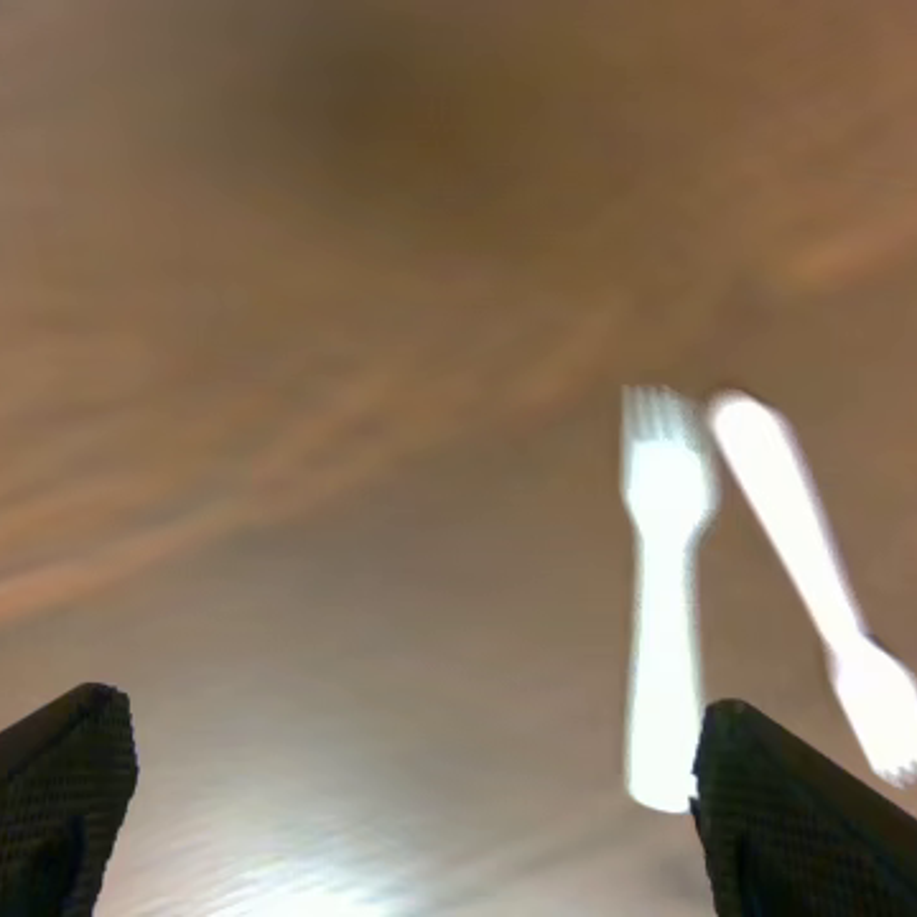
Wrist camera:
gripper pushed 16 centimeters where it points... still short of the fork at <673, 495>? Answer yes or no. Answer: Yes
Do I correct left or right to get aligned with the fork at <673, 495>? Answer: Right, judging by the image.
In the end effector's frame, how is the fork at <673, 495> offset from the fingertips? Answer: Go 10.3 centimeters to the right, 7.8 centimeters down and 21.8 centimeters forward.
